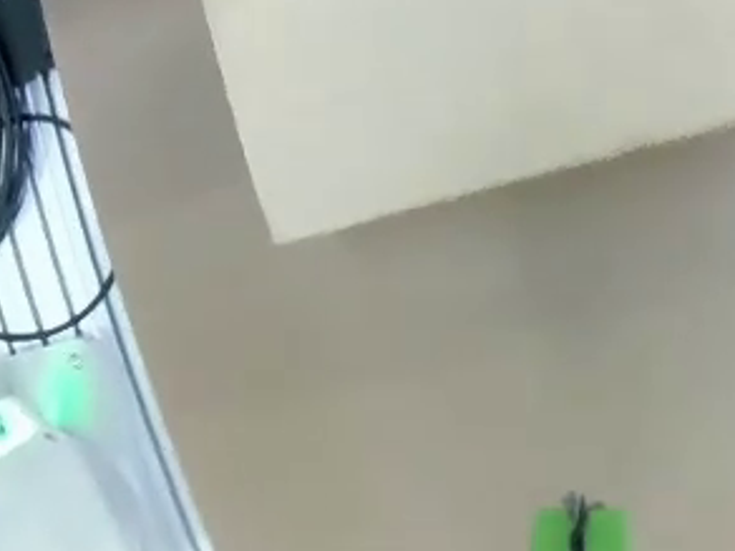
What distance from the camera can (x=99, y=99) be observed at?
0.394 meters

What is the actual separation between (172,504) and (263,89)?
39.8 centimetres

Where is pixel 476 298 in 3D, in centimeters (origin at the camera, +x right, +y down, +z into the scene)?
(4.6, 1.0, 37.8)

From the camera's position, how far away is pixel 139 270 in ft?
1.332

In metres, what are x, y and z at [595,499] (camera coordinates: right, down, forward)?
(0.101, 0.101, 0.386)

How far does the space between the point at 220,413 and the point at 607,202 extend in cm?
19.9

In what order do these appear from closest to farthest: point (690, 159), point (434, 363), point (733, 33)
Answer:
point (733, 33), point (690, 159), point (434, 363)

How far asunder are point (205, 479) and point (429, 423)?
0.375ft

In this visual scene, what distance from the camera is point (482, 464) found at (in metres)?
0.393

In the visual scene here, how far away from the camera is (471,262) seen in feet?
1.231

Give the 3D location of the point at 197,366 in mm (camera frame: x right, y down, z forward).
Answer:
(-79, 41, 410)

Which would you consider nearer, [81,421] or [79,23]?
[79,23]

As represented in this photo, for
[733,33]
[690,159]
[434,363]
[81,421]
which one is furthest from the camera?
[81,421]

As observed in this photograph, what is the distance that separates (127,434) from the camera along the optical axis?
594 millimetres

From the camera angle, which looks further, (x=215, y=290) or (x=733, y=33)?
(x=215, y=290)

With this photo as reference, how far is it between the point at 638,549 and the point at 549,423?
75 mm

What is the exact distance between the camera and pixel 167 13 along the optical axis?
379 mm

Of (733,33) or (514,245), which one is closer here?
(733,33)

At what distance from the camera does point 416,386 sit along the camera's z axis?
1.283 feet

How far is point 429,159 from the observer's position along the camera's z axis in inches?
10.44

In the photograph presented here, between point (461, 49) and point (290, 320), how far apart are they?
0.176 m

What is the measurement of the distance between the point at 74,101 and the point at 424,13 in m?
0.206

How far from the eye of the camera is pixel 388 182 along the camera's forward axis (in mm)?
270
